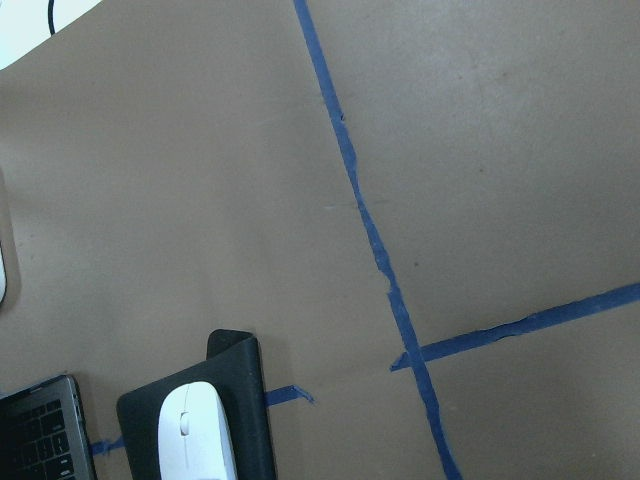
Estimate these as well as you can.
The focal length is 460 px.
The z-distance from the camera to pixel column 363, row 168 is 334 millimeters.
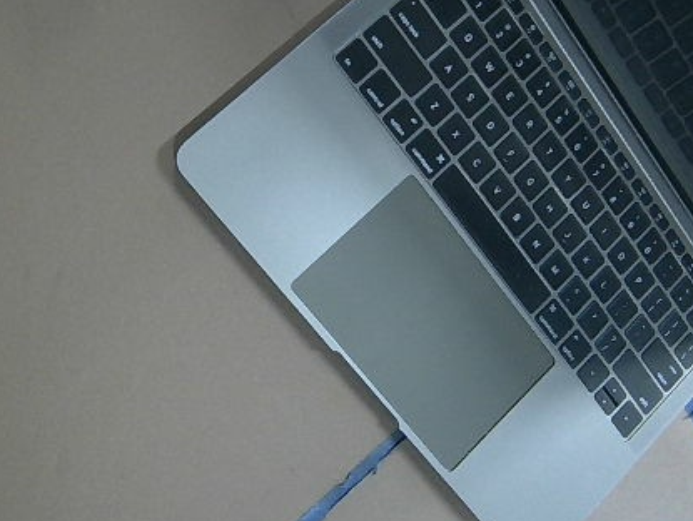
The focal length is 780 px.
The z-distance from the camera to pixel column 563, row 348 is 439 millimeters.
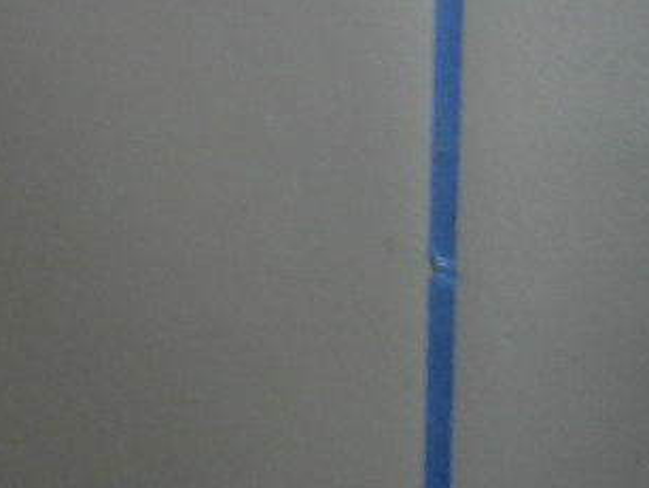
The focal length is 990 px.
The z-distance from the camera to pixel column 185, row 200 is 348 millimeters.
